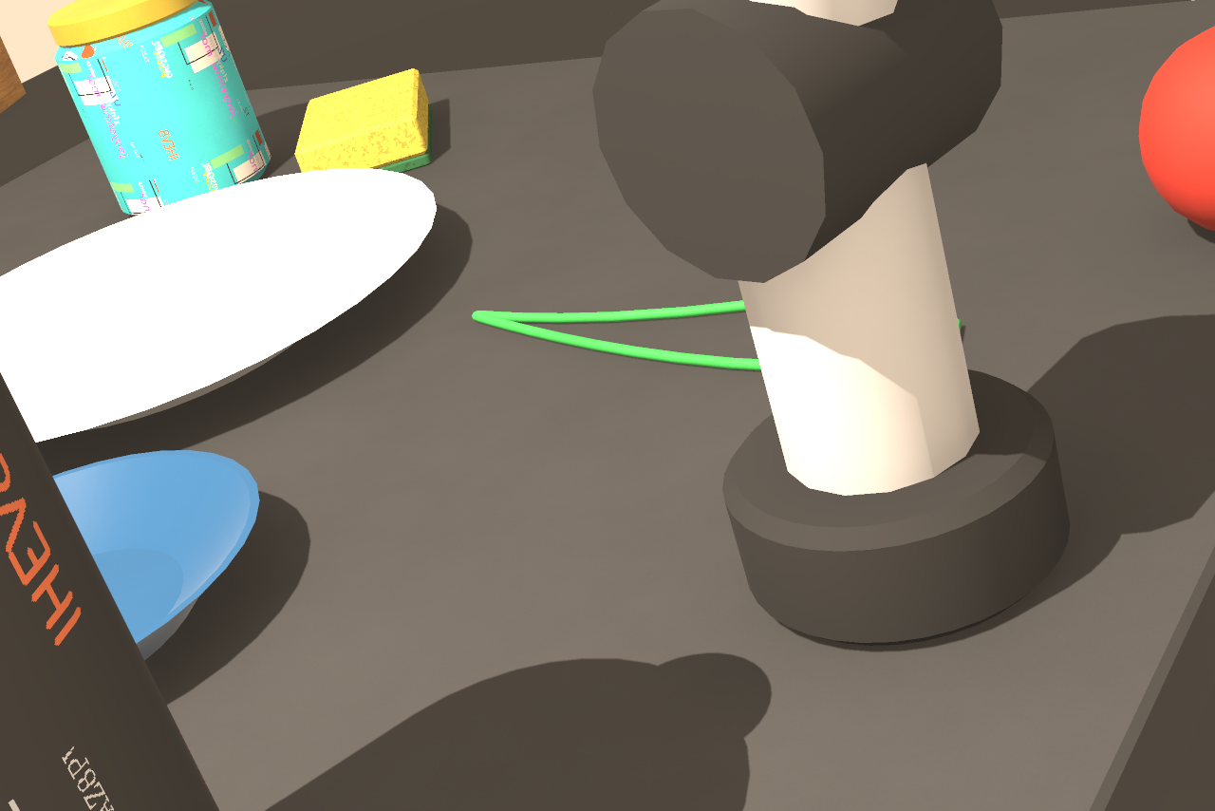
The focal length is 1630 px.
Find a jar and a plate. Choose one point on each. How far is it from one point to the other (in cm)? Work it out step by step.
Jar: pixel (158, 98), depth ≈ 86.3 cm
Plate: pixel (197, 292), depth ≈ 76.0 cm
Offset across the image ≈ 11.9 cm
Depth offset = 86.3 - 76.0 = 10.3 cm
Distance = √(offset across the image² + depth offset²) = √(11.9² + 10.3²) = 15.7 cm
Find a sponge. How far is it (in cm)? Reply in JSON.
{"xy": [369, 127], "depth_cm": 84.1}
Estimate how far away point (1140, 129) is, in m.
0.529
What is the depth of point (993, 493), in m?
0.381
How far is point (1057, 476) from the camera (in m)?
0.401
